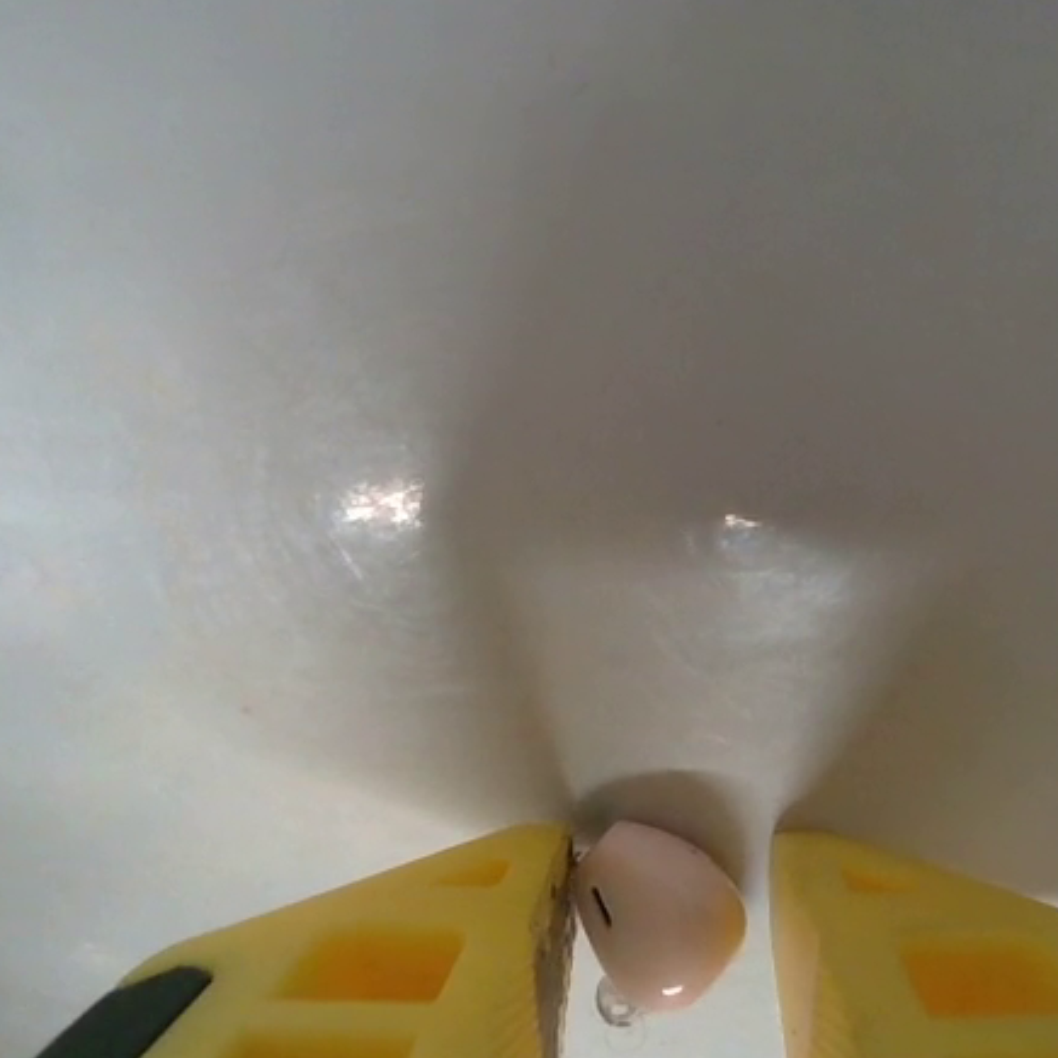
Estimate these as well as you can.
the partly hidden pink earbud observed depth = 9 centimetres
